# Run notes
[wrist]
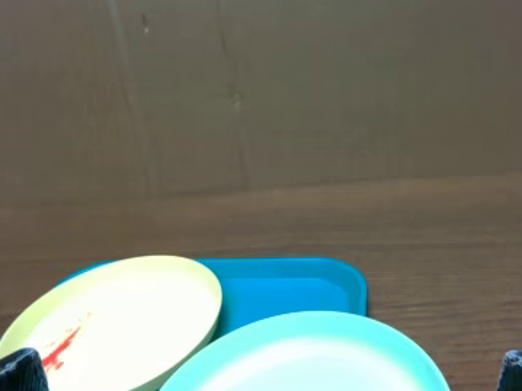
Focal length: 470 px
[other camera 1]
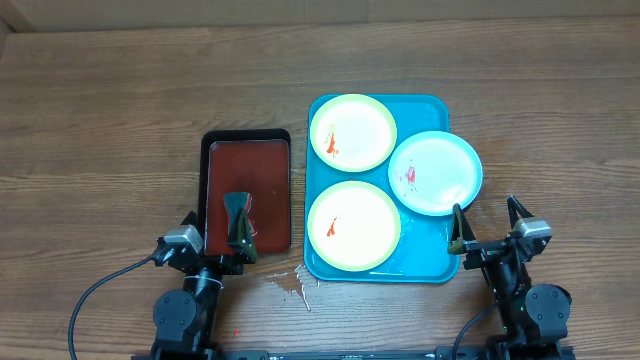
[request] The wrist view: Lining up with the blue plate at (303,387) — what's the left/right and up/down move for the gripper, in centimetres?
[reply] 2.1 centimeters to the right, then 16.7 centimeters down
